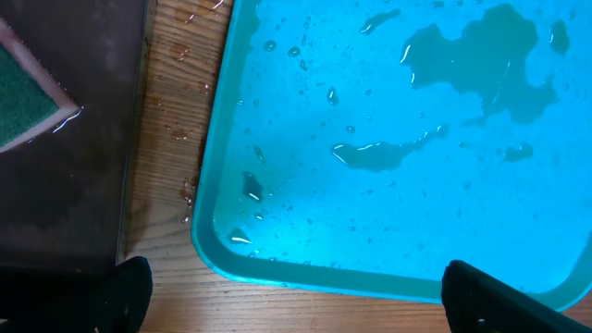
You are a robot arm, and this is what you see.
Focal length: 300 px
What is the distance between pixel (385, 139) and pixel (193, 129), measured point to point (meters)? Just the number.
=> 0.148
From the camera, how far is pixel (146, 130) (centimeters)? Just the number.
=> 21.2
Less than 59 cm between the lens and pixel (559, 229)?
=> Yes.
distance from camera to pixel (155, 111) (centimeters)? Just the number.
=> 20.9
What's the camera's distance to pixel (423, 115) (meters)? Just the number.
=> 0.241
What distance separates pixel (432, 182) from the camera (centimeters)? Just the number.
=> 26.1
